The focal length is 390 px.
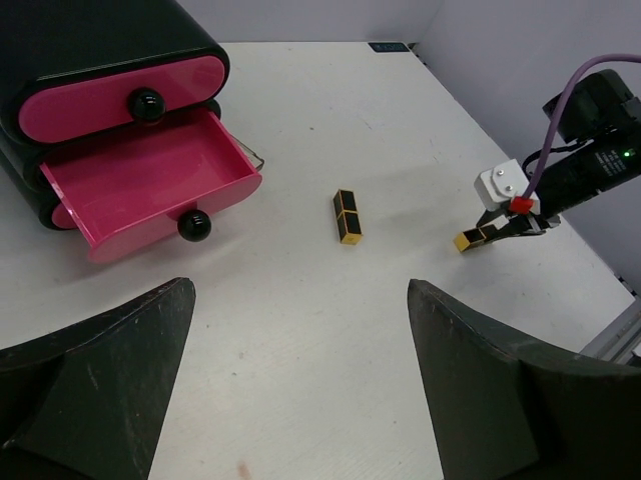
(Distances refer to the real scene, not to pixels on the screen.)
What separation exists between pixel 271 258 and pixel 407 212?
0.234 meters

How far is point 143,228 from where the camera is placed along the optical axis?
1.087 feet

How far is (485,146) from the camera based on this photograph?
2.509 ft

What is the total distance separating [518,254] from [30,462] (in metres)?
0.669

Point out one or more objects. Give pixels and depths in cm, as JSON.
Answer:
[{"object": "tube", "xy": [469, 240], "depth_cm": 57.9}]

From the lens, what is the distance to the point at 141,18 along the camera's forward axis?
33.7 cm

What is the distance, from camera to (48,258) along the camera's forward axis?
15.07 inches

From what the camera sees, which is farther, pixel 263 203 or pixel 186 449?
pixel 263 203

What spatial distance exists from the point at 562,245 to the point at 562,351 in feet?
2.315

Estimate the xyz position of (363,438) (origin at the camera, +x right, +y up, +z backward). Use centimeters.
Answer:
(5.0, -19.5, -39.2)

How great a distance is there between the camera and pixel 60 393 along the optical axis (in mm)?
75

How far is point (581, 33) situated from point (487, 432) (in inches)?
33.15

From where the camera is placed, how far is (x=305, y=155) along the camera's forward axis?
1.913 feet

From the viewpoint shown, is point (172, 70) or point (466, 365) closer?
point (466, 365)

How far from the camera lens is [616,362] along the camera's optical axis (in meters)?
0.566

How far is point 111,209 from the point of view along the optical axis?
34.9 centimetres

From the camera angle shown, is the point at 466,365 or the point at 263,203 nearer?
the point at 466,365

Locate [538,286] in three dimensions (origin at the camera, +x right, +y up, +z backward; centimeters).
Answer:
(34.5, -6.5, -59.8)
